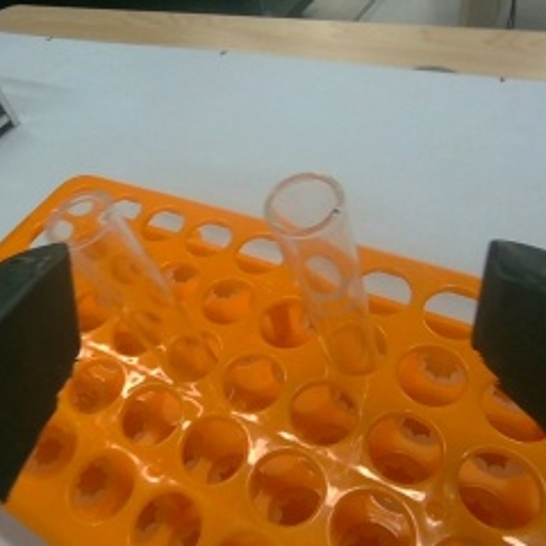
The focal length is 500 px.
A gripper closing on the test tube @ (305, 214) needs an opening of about 1.4 centimeters.
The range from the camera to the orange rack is 13.1 centimeters.
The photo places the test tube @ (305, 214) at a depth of 9.6 centimeters.
